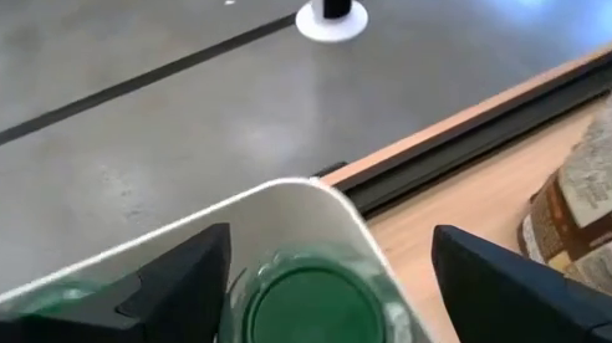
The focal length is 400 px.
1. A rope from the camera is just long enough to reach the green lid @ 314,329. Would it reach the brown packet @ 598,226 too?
no
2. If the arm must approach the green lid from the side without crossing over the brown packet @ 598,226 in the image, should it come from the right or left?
left
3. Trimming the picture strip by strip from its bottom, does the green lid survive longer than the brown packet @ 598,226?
no
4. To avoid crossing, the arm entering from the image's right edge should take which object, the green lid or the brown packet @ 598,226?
the brown packet
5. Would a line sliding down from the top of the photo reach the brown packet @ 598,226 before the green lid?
yes
